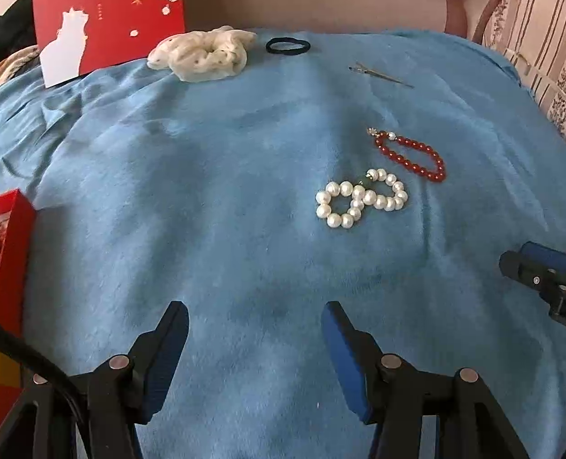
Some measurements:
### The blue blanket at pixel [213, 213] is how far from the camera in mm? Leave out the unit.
176

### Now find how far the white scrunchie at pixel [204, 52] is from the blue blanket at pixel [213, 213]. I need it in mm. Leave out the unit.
204

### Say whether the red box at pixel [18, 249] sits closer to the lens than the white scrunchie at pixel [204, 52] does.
yep

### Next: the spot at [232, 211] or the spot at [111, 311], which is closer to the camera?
spot at [111, 311]

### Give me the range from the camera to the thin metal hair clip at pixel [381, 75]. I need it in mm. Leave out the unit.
292

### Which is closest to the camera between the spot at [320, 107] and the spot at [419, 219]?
spot at [419, 219]

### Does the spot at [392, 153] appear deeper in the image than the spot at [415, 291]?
yep

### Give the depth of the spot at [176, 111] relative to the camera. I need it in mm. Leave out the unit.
225

